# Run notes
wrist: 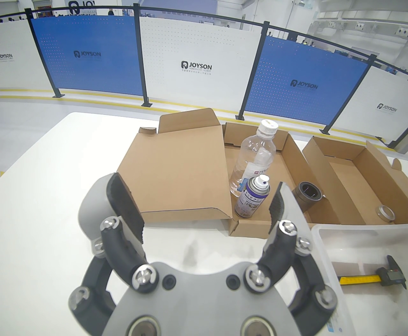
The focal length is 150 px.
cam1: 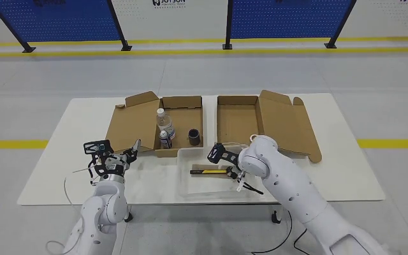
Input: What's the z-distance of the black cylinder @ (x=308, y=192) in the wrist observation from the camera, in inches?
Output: Looks like 12.8 inches.
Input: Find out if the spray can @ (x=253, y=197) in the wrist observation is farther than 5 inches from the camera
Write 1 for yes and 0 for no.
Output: 1
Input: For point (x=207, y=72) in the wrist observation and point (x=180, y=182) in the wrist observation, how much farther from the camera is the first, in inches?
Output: Point (x=207, y=72) in the wrist observation is farther by 64.8 inches.
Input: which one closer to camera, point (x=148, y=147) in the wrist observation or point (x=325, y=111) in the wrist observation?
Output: Looks like point (x=148, y=147) in the wrist observation.
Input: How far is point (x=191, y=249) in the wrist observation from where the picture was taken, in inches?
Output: 11.1 inches.
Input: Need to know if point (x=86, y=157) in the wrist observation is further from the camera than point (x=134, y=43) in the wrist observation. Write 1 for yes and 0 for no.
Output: 0
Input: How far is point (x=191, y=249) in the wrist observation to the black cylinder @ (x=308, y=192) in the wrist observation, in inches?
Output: 10.7 inches
